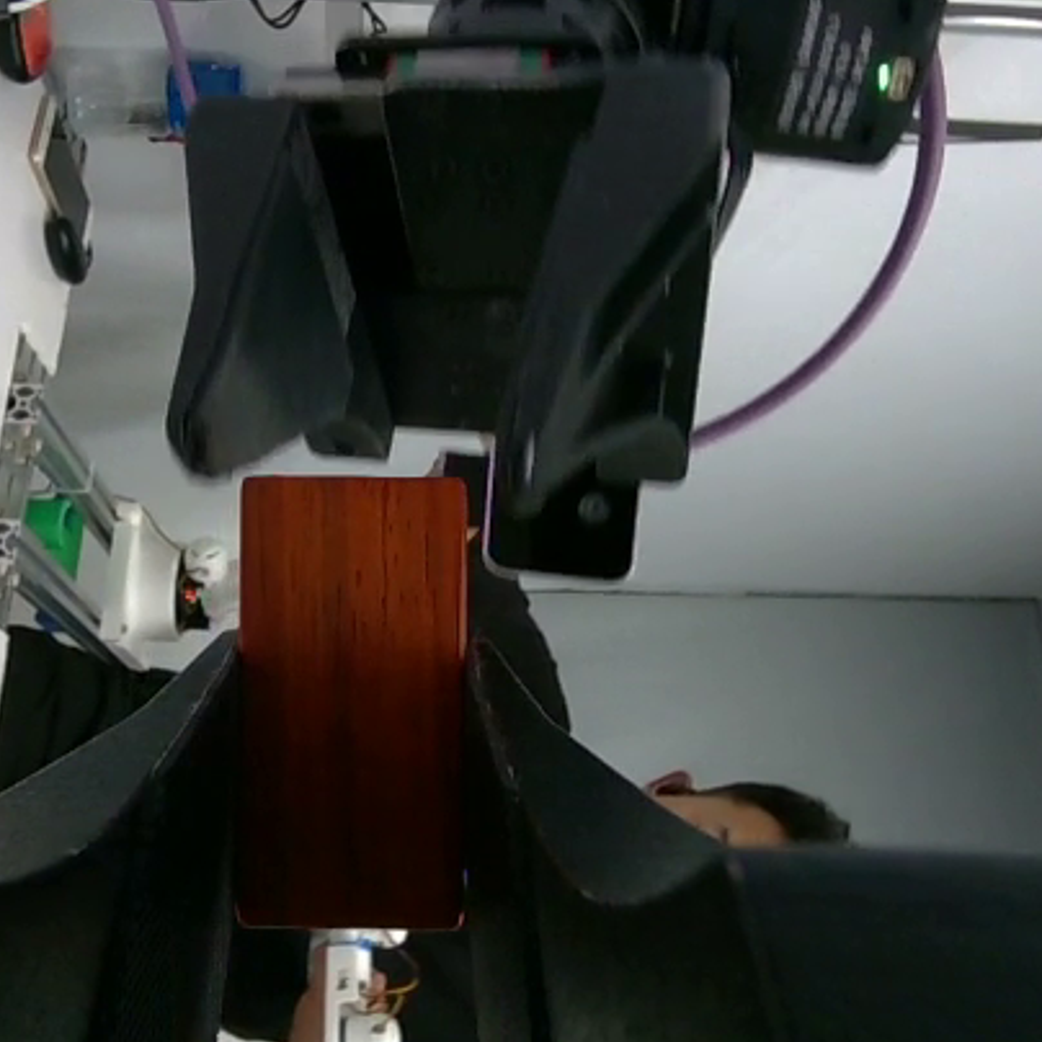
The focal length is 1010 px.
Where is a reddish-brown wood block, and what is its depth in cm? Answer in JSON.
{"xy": [352, 700], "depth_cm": 12.6}
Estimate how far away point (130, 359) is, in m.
1.438
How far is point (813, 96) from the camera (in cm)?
23.6
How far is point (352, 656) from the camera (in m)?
0.127
